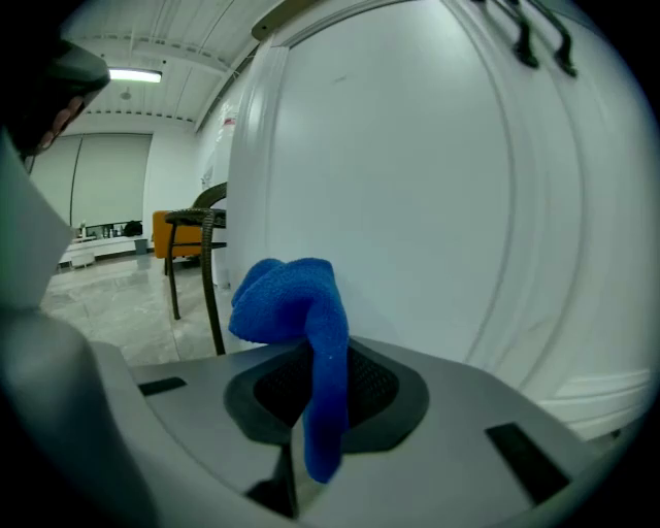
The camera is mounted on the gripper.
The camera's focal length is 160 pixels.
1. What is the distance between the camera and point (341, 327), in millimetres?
I'd say 86 millimetres.
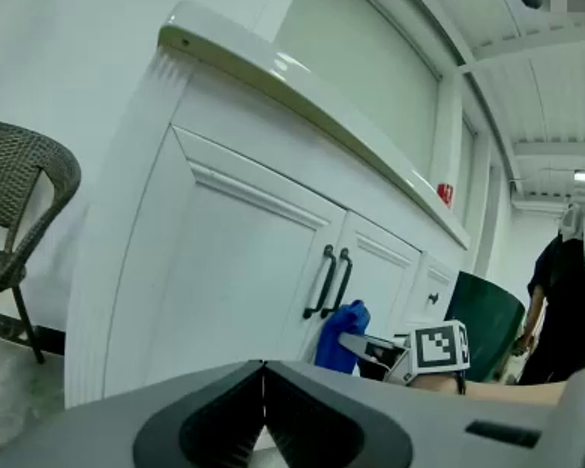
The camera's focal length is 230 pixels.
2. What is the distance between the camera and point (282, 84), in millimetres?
I'd say 257 millimetres.
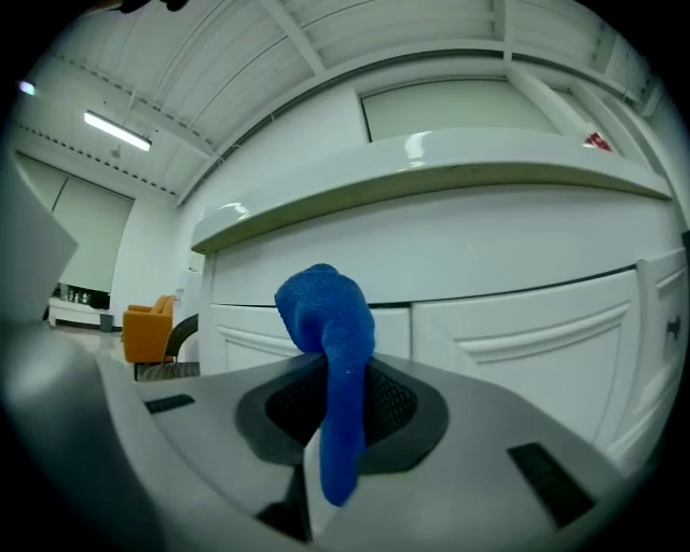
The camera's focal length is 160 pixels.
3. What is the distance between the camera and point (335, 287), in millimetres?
I'd say 109 millimetres.
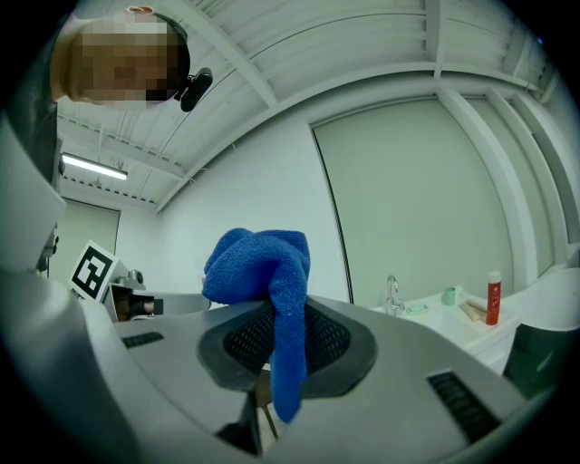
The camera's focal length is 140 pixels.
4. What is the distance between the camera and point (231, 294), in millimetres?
I'd say 87 millimetres.
